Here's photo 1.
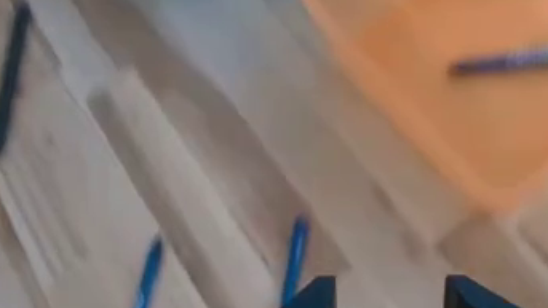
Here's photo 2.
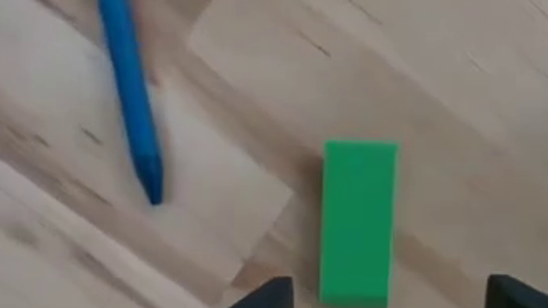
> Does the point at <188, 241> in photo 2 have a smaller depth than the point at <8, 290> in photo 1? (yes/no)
yes
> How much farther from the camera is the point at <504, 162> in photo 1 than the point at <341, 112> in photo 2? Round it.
16 centimetres
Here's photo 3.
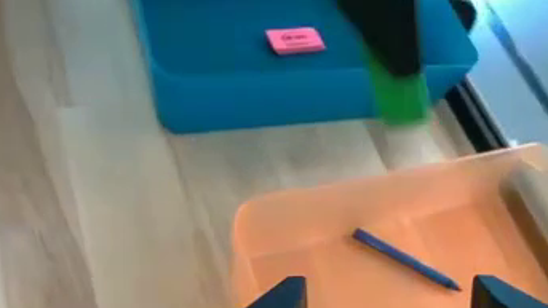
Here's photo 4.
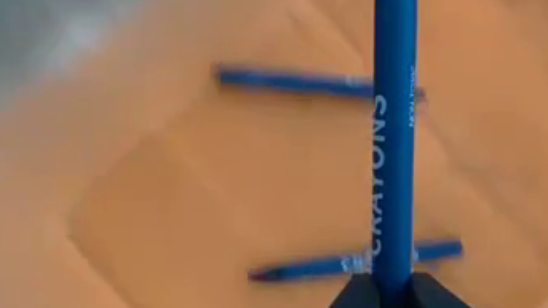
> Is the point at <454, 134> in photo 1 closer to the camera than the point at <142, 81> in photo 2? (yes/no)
no
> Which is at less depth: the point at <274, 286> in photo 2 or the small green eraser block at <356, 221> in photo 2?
the point at <274, 286> in photo 2
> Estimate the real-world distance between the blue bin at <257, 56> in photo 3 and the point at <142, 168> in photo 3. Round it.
15 centimetres
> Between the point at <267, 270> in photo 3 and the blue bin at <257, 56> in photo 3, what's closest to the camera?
the point at <267, 270> in photo 3
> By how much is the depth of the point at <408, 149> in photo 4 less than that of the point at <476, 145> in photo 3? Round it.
36 centimetres
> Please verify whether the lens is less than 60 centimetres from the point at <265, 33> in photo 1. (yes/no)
yes
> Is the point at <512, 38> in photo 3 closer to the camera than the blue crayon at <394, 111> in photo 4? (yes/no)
no
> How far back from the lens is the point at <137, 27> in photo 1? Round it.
44 centimetres
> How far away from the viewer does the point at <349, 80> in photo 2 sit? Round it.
15 centimetres
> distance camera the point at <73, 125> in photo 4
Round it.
24 centimetres
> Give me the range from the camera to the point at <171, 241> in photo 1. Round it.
35 centimetres
